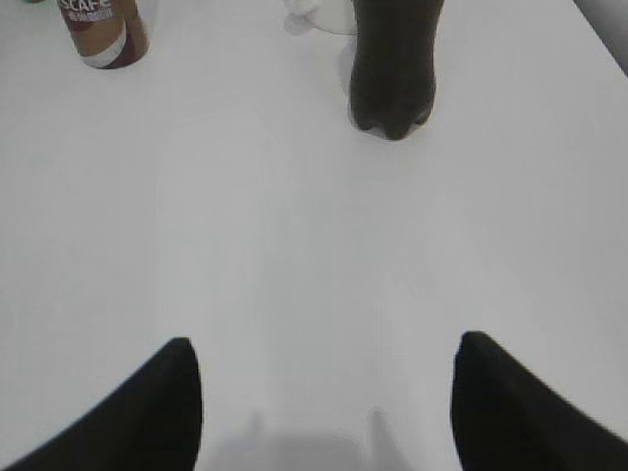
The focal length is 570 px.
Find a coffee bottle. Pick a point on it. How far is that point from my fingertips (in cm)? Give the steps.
Where the fingertips would meet: pixel (329, 381), depth ≈ 12.1 cm
Coffee bottle: pixel (106, 28), depth ≈ 41.1 cm
Ahead = object depth − fingertip depth = 41.1 − 12.1 = 29.0 cm
Right of the fingertips ≈ -16.1 cm
Down from the fingertips ≈ -19.0 cm
Straight-line distance = √(ahead² + right² + down²) = √(29.0² + (-16.1)² + (-19.0)²) = 38.2 cm
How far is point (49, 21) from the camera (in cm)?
49.1
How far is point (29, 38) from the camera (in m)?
0.478
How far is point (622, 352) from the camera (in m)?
0.302
